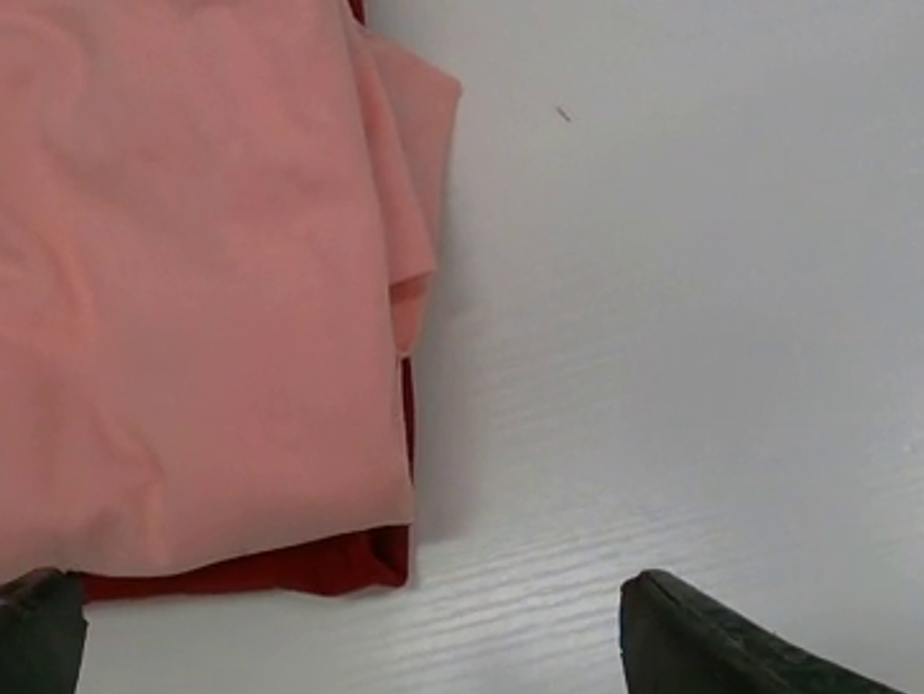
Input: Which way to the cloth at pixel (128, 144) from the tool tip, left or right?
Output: Left
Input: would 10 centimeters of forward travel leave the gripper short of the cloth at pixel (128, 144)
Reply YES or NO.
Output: YES
